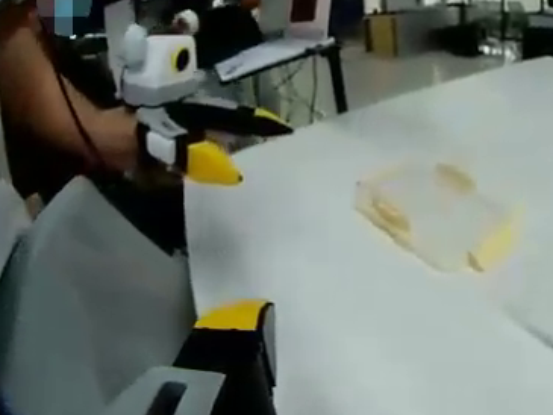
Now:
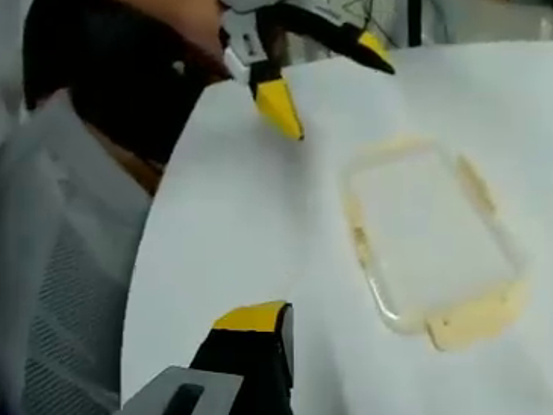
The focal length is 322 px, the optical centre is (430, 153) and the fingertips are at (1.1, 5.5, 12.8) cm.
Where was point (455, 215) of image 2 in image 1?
[449, 199]
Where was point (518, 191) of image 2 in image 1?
[488, 174]
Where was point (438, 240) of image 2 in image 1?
[444, 215]
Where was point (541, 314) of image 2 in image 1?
[534, 235]
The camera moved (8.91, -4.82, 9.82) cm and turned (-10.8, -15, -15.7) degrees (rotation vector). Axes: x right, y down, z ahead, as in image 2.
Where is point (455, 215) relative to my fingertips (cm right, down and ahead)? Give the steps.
Match in image 1: (449, 199)
Lens distortion: small
With the camera's turn undone = (449, 199) rotated by (10.8, 15, 15.7) degrees = (530, 155)
Shift in x = 530 - 455 = 75 px
Pixels from centre = 530 - 430 = 100 px
Depth = (focal length * move right - pixels from centre * move ahead) / shift = (322 * 8.91 - 100 * 9.82) / 75 = (2869.02 - 982) / 75 = 1887.02 / 75 = 25.2 cm
Right of the camera = (x - centre x) * depth / focal length = (455 - 430) * 25.2 / 322 = 2.0 cm
Down from the camera = (y - centre y) * depth / focal length = (215 - 153) * 25.2 / 322 = 4.9 cm
From the fingertips = (right, down, depth) - fingertips = (2.0, 4.9, 25.2) - (1.1, 5.5, 12.8) = (0.9, -0.6, 12.4) cm
Is that point where the fingertips would close? no
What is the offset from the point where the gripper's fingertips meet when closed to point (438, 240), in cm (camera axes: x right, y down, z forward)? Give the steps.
Match in image 1: (444, 215)
Lens distortion: small
With the camera's turn undone = (444, 215) rotated by (10.8, 15, 15.7) degrees = (520, 168)
Shift in x = 520 - 438 = 82 px
Pixels from centre = 520 - 430 = 90 px
Depth = (focal length * move right - pixels from centre * move ahead) / shift = (322 * 8.91 - 90 * 9.82) / 82 = (2869.02 - 883.8) / 82 = 1985.22 / 82 = 24.2 cm
Right of the camera: about 0.7 cm
Down from the camera: about 6.7 cm
From the fingertips = (right, down, depth) - fingertips = (0.7, 6.7, 24.2) - (1.1, 5.5, 12.8) = (-0.4, 1.2, 11.4) cm
Is that point where the fingertips would close? no
